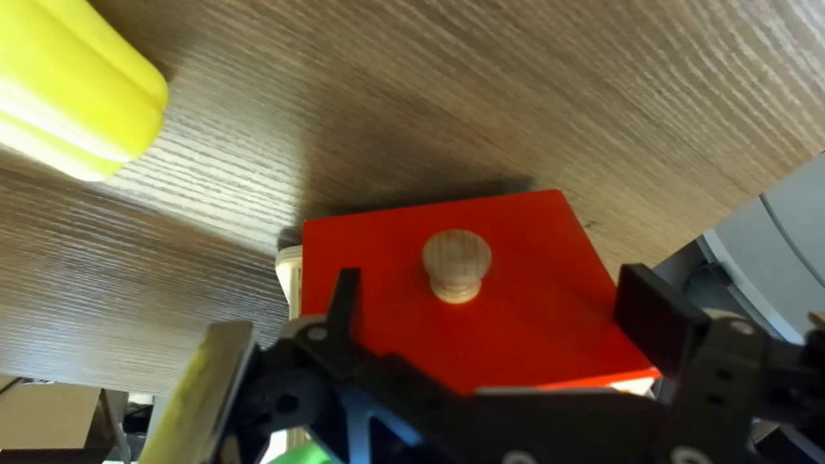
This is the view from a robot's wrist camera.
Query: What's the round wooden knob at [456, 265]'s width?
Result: Close to 2.4cm.
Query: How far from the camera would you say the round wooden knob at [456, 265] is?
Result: It's about 16.6cm away.
